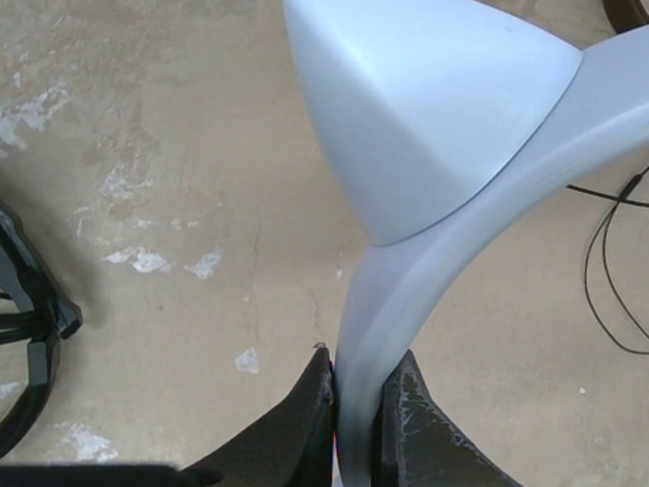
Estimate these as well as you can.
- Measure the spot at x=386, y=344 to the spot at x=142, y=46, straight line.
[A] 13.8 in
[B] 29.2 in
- A
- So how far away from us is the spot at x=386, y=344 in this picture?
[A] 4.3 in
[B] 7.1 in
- A
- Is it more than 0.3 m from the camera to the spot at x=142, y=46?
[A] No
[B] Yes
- B
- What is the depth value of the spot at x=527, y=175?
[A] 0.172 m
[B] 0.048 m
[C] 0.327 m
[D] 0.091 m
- D
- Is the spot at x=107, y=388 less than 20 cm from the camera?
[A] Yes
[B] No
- B
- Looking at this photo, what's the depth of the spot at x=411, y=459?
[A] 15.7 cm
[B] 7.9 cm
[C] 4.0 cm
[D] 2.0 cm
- B
